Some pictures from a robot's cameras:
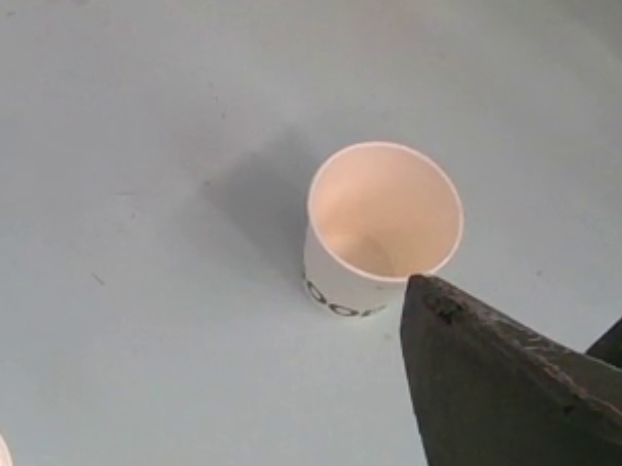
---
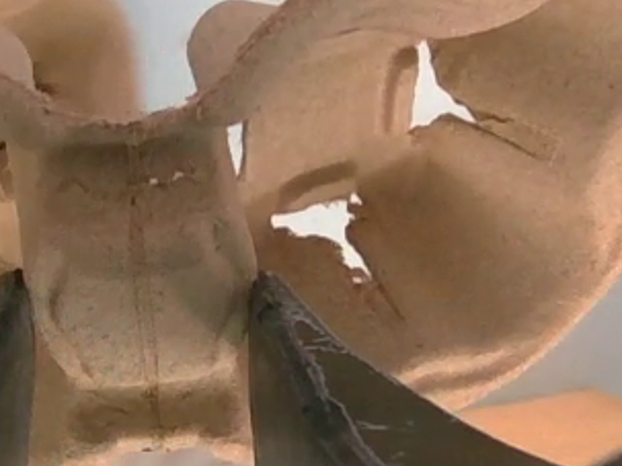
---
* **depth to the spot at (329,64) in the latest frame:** 147 mm
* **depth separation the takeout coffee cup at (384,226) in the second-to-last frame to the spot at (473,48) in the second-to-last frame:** 117 mm
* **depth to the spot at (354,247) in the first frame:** 617 mm
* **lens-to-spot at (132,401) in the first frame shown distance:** 556 mm
